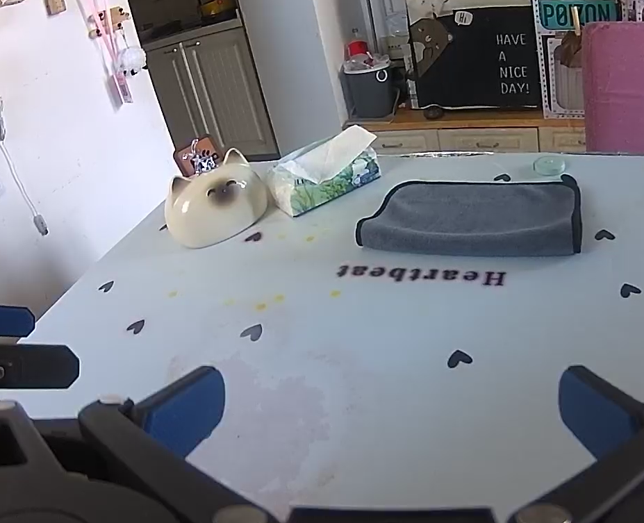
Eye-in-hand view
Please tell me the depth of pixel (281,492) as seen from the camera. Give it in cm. 42.7 cm from the camera.
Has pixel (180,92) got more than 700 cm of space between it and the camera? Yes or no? No
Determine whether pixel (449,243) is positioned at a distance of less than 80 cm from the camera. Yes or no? Yes
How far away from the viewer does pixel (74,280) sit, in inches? Maybe 52.9 in.
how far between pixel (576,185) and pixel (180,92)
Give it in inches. roughly 106.2 in
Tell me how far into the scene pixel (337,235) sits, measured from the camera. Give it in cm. It's roughly 76.0 cm from the lens.
